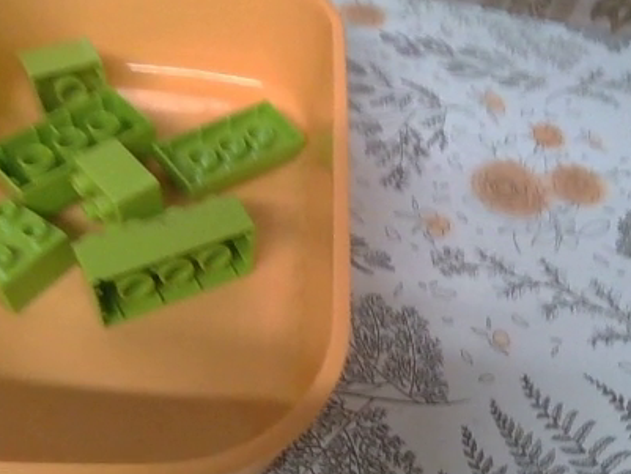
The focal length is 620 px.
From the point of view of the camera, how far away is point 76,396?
0.733 feet

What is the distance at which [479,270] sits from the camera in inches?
11.15

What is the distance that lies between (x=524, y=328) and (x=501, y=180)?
3.57 inches

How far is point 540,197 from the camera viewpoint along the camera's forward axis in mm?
318

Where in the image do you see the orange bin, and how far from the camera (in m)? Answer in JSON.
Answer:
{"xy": [90, 416], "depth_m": 0.219}

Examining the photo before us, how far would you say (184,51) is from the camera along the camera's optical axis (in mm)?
322

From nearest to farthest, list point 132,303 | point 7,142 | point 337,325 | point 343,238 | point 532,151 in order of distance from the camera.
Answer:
point 337,325 → point 343,238 → point 132,303 → point 7,142 → point 532,151

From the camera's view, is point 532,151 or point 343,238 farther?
point 532,151

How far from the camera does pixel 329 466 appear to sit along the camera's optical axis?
21.9 cm

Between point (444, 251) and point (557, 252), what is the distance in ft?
0.194

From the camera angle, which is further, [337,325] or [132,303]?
[132,303]

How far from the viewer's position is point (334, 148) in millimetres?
226

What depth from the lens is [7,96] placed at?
29.7 cm

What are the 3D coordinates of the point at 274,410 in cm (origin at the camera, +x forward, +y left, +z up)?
(22.6, 1.5, -6.4)

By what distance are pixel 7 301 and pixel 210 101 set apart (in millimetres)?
144

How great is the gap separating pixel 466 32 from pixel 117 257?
0.938ft

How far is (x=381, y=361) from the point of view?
249 millimetres

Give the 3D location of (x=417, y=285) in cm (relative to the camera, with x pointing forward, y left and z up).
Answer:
(27.4, -4.6, -2.2)
